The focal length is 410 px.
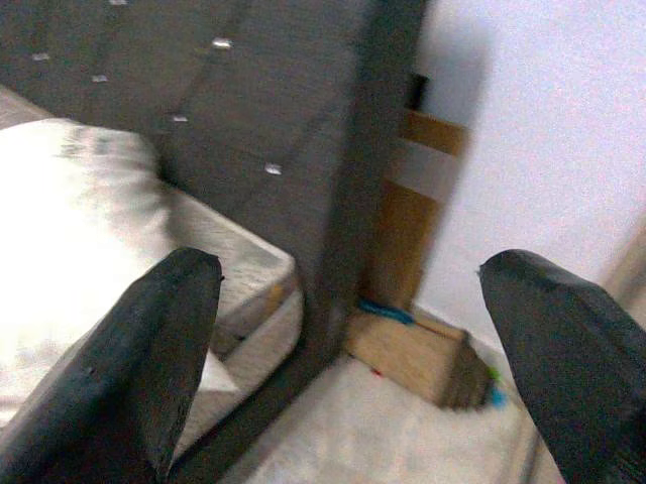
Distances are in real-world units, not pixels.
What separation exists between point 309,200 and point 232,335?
0.254 metres

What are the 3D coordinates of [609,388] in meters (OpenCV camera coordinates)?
(0.043, 0.023, 0.063)

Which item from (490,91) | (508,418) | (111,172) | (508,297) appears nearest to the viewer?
(508,297)

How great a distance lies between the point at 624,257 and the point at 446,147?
421 mm

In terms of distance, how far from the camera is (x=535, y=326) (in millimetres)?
81

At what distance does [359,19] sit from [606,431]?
57.7 cm

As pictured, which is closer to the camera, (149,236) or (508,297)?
(508,297)

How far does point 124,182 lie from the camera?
25.19 inches

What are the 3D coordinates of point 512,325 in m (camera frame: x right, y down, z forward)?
(0.042, 0.019, 0.091)

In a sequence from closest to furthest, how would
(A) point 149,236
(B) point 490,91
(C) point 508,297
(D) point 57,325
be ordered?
(C) point 508,297 < (D) point 57,325 < (A) point 149,236 < (B) point 490,91

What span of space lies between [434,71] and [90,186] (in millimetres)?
724

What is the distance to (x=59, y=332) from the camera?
44.7 centimetres

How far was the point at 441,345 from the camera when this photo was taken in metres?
1.053

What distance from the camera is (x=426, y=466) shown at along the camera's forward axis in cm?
88.7

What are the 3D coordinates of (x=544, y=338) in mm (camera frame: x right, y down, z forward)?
(42, 19, 78)

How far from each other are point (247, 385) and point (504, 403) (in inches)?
26.82

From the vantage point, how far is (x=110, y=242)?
516 millimetres

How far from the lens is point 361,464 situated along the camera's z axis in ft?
2.888

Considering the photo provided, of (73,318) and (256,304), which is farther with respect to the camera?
(256,304)

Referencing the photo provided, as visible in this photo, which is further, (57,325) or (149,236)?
(149,236)

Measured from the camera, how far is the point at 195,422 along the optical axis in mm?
629

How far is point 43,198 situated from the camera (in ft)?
1.788

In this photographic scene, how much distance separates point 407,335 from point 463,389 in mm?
183
